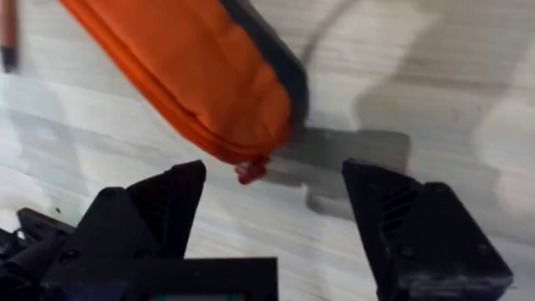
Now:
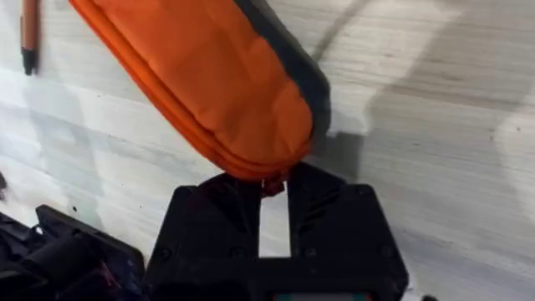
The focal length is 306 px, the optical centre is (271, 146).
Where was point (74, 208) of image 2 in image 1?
[57, 210]
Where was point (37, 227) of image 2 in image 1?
[18, 231]
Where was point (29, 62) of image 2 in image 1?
[8, 60]
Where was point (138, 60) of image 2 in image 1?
[119, 44]
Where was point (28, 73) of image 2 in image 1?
[7, 71]
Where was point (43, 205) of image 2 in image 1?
[25, 208]
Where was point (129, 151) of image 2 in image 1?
[113, 148]
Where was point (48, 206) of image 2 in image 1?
[29, 209]
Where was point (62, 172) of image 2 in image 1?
[44, 173]
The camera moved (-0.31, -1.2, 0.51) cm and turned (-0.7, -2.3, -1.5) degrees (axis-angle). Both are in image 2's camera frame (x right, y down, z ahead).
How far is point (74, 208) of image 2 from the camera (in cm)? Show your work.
Match in image 1: (57, 210)
Lens distortion: small
Corrected for the turn = (57, 210) rotated by (0.7, 2.3, 1.5) degrees = (74, 199)
Shift in y = 199 - 208 = -9 px, too small to triangulate
Estimated depth ≈ 41.3 cm
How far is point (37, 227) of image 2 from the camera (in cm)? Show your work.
Match in image 1: (18, 231)
Lens distortion: small
Corrected for the turn = (18, 231) rotated by (0.7, 2.3, 1.5) degrees = (37, 218)
Shift in y = 218 - 227 = -9 px, too small to triangulate
Estimated depth ≈ 46.1 cm
